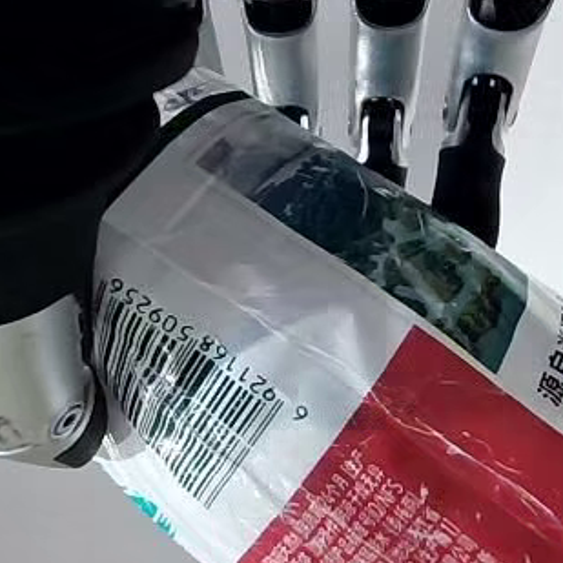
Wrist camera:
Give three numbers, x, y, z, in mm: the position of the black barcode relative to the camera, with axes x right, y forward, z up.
(-18, 79, -23)
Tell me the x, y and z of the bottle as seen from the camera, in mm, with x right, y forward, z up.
(14, 73, -27)
